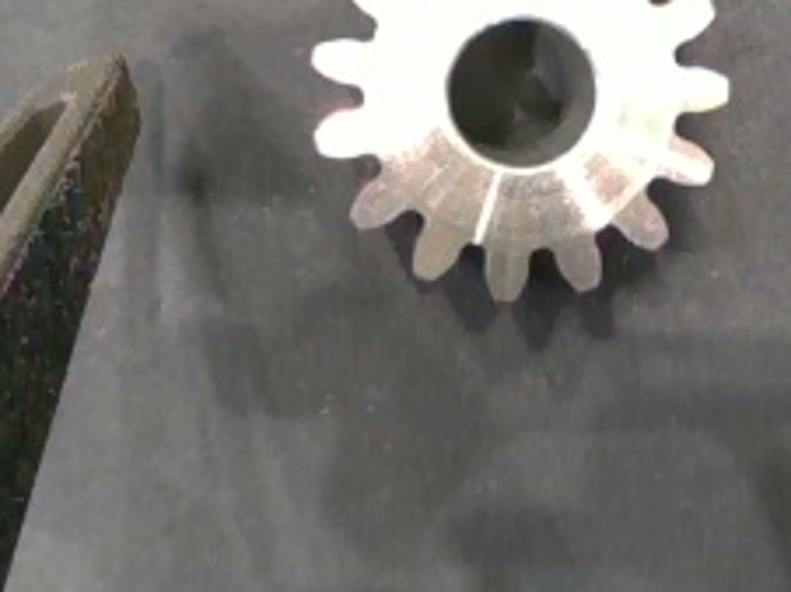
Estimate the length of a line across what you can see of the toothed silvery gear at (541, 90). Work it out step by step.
True size ~ 4.0 cm
Edges: (367, 98), (727, 83)
Size in the image = sqrt((727 - 367)**2 + (98 - 83)**2) = 360 px
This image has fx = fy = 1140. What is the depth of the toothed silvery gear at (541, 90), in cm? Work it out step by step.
Depth = focal length * true size / size in the image = 1140 * 4.0 / 360 = 12.7 cm
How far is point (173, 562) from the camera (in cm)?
13.6
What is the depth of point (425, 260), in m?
0.128
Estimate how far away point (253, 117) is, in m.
0.132
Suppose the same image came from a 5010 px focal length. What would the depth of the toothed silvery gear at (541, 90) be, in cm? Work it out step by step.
Depth = focal length * true size / size in the image = 5010 * 4.0 / 360 = 55.7 cm
